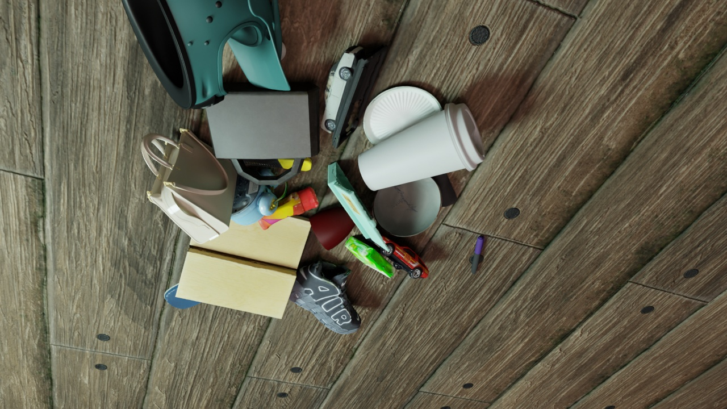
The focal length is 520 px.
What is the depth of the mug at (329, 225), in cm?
117.5
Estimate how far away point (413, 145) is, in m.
0.929
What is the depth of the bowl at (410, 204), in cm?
111.8
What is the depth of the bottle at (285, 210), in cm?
112.0
